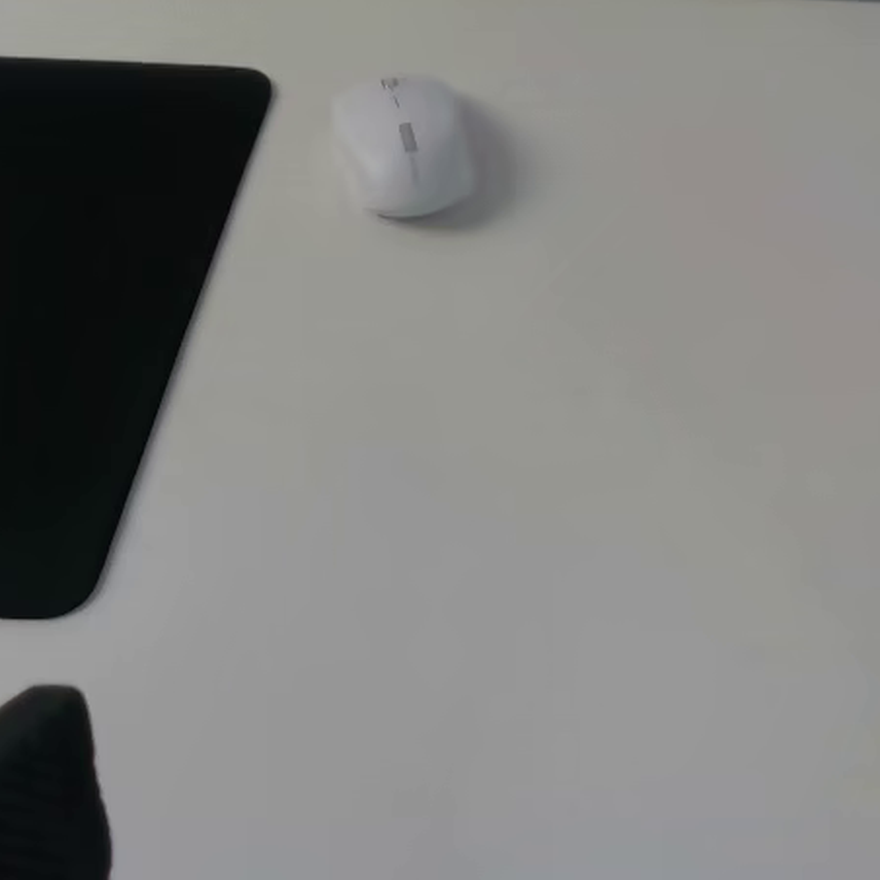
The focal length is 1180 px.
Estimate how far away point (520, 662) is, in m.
0.411
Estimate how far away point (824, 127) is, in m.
0.576
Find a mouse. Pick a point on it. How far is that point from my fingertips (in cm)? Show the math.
Where the fingertips would meet: pixel (544, 709), depth ≈ 12.0 cm
Mouse: pixel (402, 141), depth ≈ 52.7 cm
Ahead = object depth - fingertip depth = 52.7 - 12.0 = 40.7 cm
Right of the fingertips ≈ -5.5 cm
Down from the fingertips ≈ -15.1 cm
Straight-line distance = sqrt(ahead^2 + right^2 + down^2) = sqrt(40.7^2 + (-5.5)^2 + (-15.1)^2) = 43.8 cm
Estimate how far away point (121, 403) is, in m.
0.473
